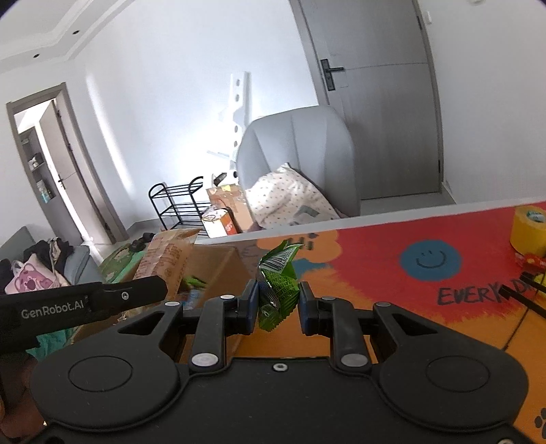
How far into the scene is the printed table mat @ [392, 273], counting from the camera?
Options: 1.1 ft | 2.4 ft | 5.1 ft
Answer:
1.1 ft
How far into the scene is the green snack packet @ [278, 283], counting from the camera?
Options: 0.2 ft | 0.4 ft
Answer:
0.4 ft
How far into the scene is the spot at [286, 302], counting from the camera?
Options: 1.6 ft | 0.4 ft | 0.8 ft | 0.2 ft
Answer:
0.4 ft
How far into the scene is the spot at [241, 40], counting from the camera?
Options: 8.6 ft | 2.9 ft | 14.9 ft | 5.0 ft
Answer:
5.0 ft
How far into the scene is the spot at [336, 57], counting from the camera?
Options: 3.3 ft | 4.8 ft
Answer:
4.8 ft
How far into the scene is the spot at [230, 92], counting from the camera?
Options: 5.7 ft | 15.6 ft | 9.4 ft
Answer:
5.7 ft
